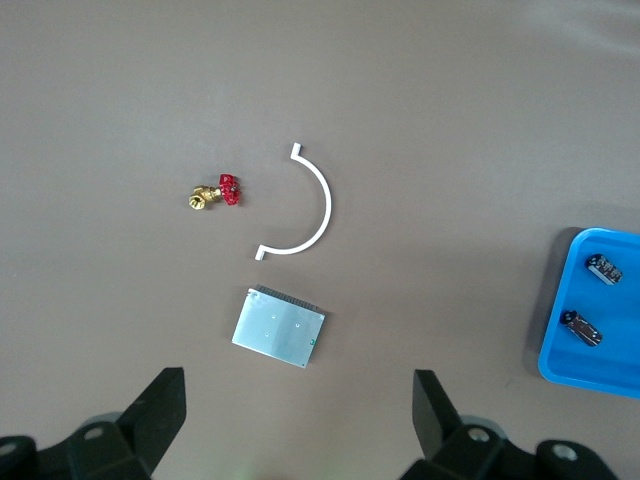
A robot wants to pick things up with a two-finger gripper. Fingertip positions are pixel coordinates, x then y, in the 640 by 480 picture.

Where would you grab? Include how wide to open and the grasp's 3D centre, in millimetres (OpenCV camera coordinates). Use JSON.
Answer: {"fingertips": [[230, 172], [232, 208]], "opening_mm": 58, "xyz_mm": [-148, -87, 627]}

